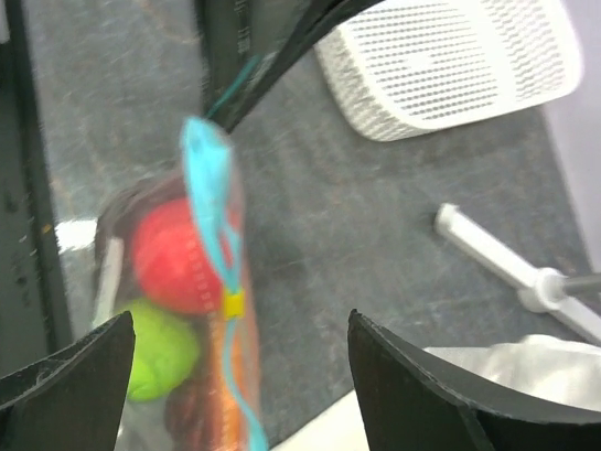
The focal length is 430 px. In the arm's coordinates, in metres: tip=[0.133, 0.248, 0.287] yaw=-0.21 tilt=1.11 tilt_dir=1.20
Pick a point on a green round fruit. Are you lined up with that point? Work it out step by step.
Green round fruit: at (165, 355)
Going straight down, the gripper lands at: (175, 344)
Error right in the image ≈ -0.007 m
Error up in the image ≈ -0.007 m
Image right, in the arm's axes = (cos(yaw), sin(yaw)) = (cos(-0.21), sin(-0.21)) = (0.978, -0.208)
Image up, in the arm's axes = (-sin(yaw), cos(yaw)) = (0.208, 0.978)
Move = error right × image right + error up × image up = -0.007 × (0.978, -0.208) + (-0.007) × (0.208, 0.978) = (-0.008, -0.005) m
Target = tip + move = (0.133, 0.248) + (-0.008, -0.005) = (0.125, 0.243) m
Length of the move = √((-0.008)² + (-0.005)²) = 0.009 m
Lined up (within 0.02 m)? 0.009 < 0.02, so yes
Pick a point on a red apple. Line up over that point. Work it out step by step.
Red apple: at (175, 276)
Going straight down, the gripper lands at: (175, 344)
Error right in the image ≈ -0.004 m
Error up in the image ≈ 0.042 m
Image right, in the arm's axes = (cos(yaw), sin(yaw)) = (cos(-0.21), sin(-0.21)) = (0.978, -0.208)
Image up, in the arm's axes = (-sin(yaw), cos(yaw)) = (0.208, 0.978)
Move = error right × image right + error up × image up = -0.004 × (0.978, -0.208) + 0.042 × (0.208, 0.978) = (0.005, 0.042) m
Target = tip + move = (0.133, 0.248) + (0.005, 0.042) = (0.138, 0.290) m
Length of the move = √(0.005² + 0.042²) = 0.042 m
Lined up before the move (within 0.02 m)? 0.042 ≥ 0.02, so no
